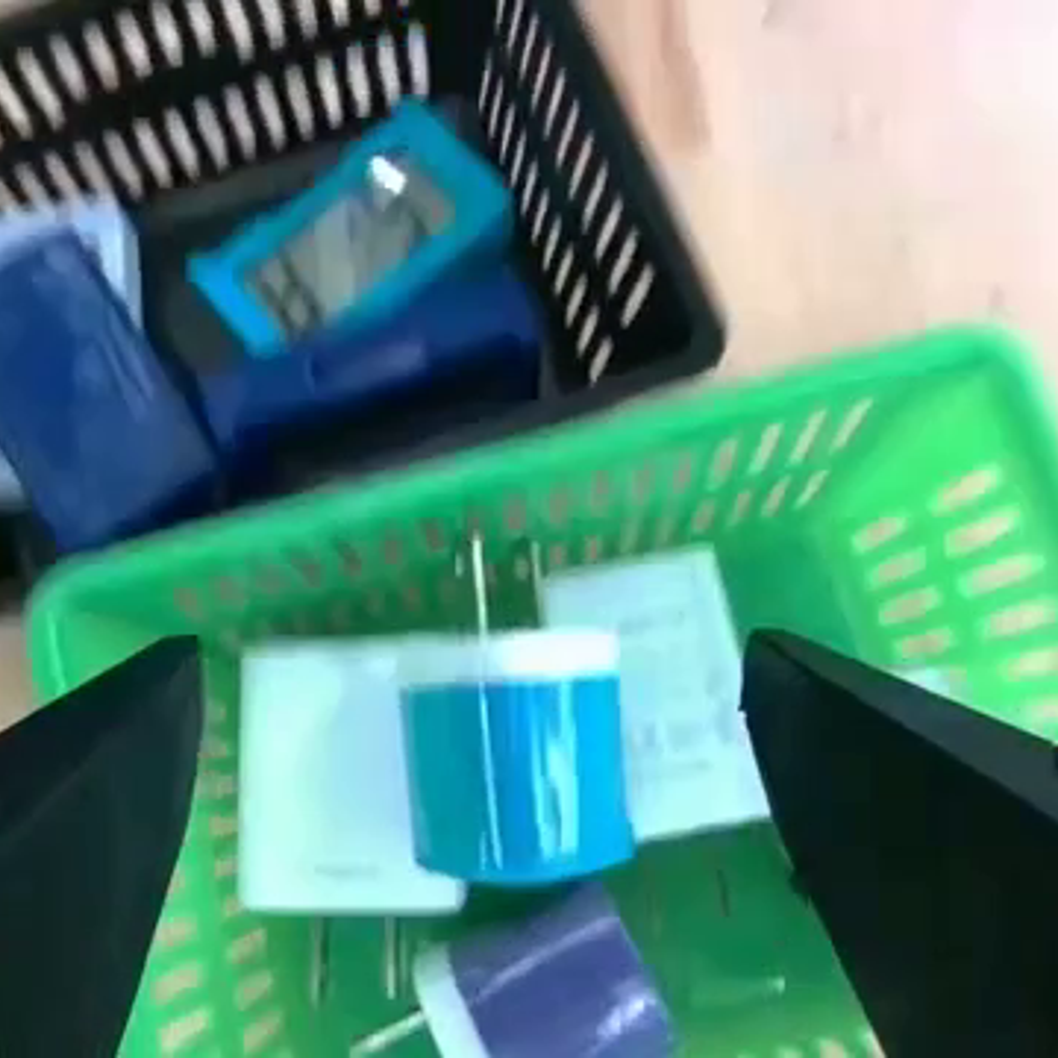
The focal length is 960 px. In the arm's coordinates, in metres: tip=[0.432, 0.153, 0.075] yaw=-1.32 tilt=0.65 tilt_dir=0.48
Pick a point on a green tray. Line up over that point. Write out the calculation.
Green tray: pixel (874, 480)
Where the gripper would land: (514, 706)
Error right in the image ≈ 0.061 m
Error up in the image ≈ 0.040 m
Image right, in the arm's axes = (cos(yaw), sin(yaw)) = (cos(-1.32), sin(-1.32)) = (0.248, -0.969)
Image up, in the arm's axes = (-sin(yaw), cos(yaw)) = (0.969, 0.248)
Move = error right × image right + error up × image up = 0.061 × (0.248, -0.969) + 0.040 × (0.969, 0.248) = (0.054, -0.049) m
New position = tip + move = (0.432, 0.153) + (0.054, -0.049) = (0.486, 0.104) m
Length of the move = √(0.054² + (-0.049)²) = 0.073 m
Lined up to begin with (within 0.02 m)? 0.073 ≥ 0.02, so no
